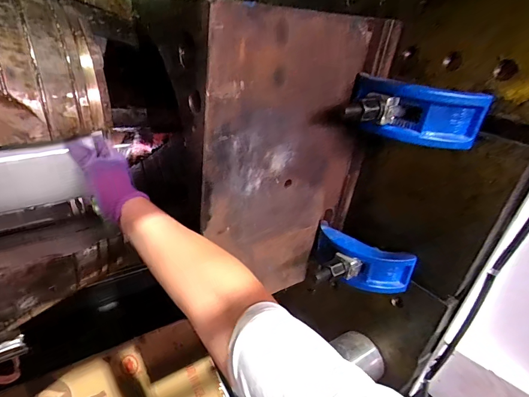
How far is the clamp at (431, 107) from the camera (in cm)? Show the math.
Opposite edges: (351, 98), (484, 120)
Physical span ≈ 19.9 cm
Span in the image = √((484 - 351)² + (120 - 98)²) = 135 px
Focal length ≈ 350 px
Depth = focal length · physical span / span in the image = 350 · 19.9 / 135 = 51.6 cm
